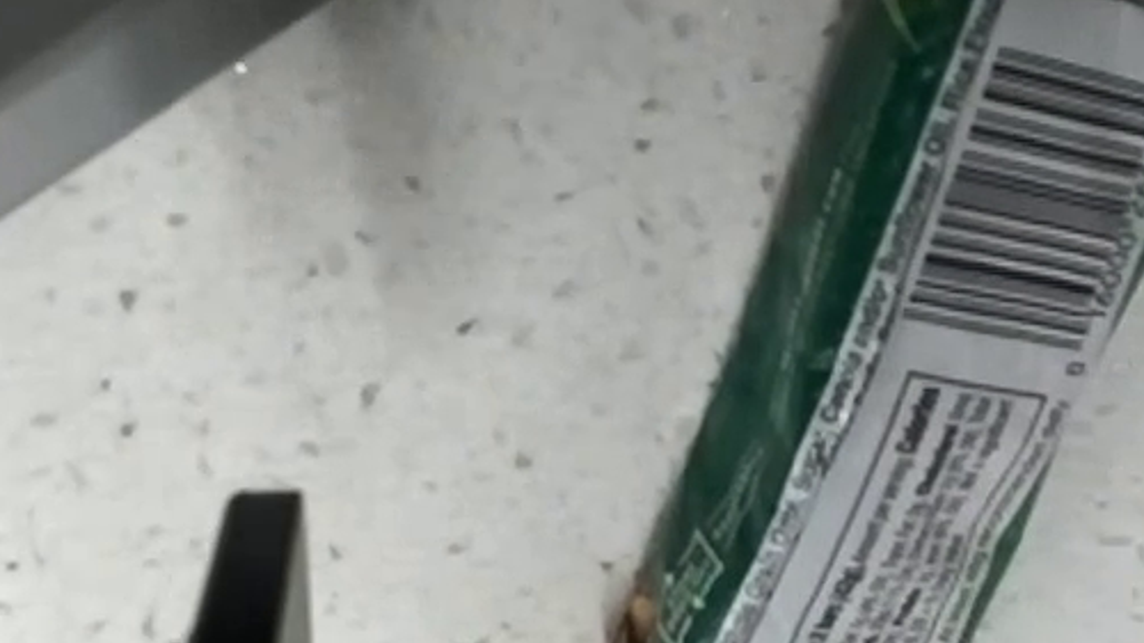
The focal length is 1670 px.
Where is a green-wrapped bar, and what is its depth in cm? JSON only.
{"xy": [955, 332], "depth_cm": 19.0}
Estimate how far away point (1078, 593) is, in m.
0.244
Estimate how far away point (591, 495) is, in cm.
22.3
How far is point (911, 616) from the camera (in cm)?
20.8
